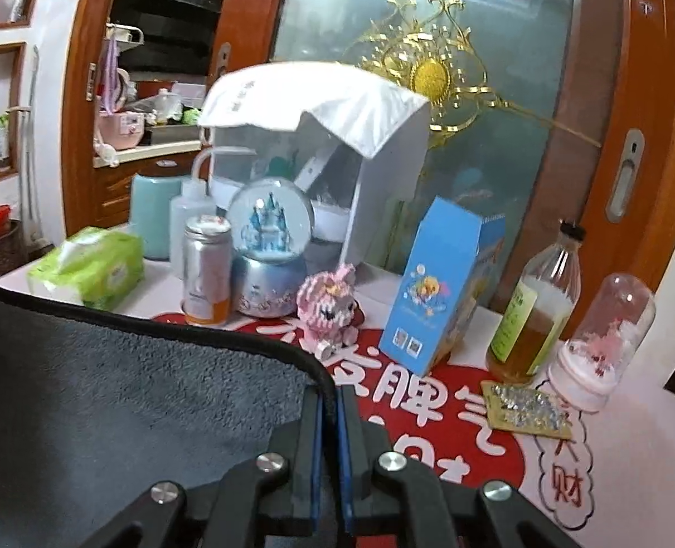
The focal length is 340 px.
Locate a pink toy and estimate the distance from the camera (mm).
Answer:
(333,301), 328 mm

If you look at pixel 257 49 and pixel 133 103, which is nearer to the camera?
pixel 257 49

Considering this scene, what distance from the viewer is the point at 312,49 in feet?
1.777

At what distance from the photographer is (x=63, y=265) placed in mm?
279

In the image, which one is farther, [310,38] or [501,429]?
[310,38]

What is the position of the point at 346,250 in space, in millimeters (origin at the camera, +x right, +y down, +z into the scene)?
(12, -30, 446)

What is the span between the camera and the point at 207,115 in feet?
1.406

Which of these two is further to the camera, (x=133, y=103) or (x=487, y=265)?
(x=133, y=103)

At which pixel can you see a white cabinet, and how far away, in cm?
[372,201], 45.3 cm

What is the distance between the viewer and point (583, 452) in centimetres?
26.6

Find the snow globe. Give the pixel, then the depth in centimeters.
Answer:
[271, 226], 36.5 centimeters

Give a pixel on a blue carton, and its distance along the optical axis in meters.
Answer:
[438, 290], 0.309 meters

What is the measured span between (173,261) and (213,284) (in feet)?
0.461

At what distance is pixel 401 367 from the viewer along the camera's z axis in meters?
0.354

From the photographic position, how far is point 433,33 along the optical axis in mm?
447

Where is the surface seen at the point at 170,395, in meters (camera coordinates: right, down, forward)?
(-0.076, 0.054, 0.134)

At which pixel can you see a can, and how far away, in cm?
(207,273), 32.1 cm

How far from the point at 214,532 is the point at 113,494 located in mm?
115

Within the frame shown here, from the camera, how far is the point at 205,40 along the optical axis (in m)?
1.781

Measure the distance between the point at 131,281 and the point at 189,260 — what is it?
0.128 metres

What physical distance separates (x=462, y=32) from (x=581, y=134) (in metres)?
0.249

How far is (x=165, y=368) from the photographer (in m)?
0.138
